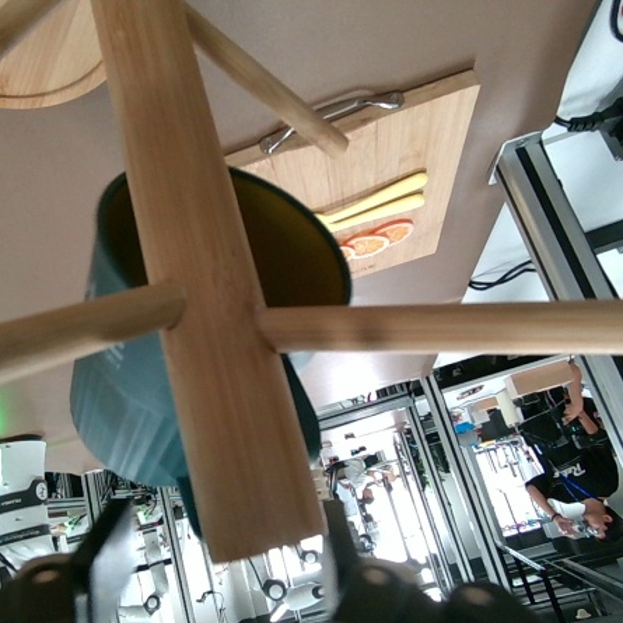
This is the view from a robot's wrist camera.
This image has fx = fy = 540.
Let me know the depth of the rectangular bamboo cutting board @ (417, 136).
18.5 inches
Gripper needs to go left or right to reach the rectangular bamboo cutting board?
right
Am I supposed to move up or down in my camera frame to point at the rectangular bamboo cutting board?
up
